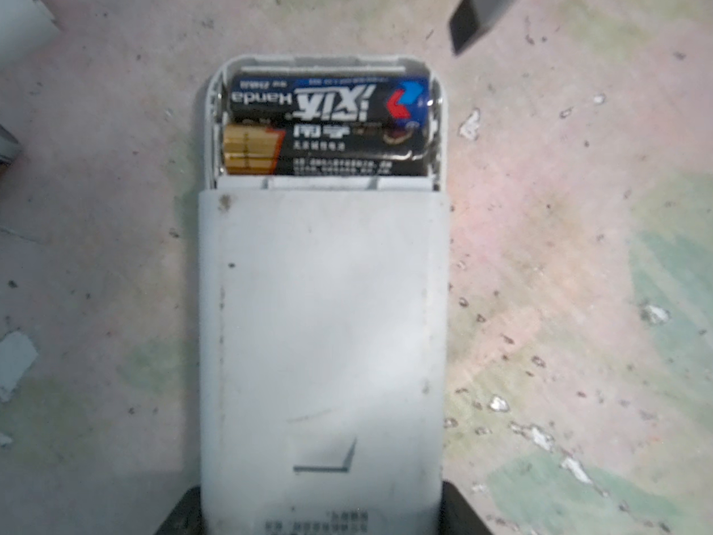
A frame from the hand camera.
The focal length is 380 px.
the spot at pixel <515, 156> range from camera: 3.9in.
range to the spot at pixel <500, 209>: 3.9in.
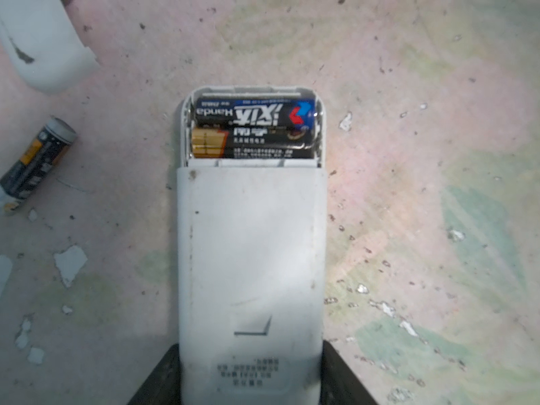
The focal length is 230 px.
the spot at pixel <333, 15> range from camera: 3.9in.
range to the spot at pixel <441, 160>: 4.0in.
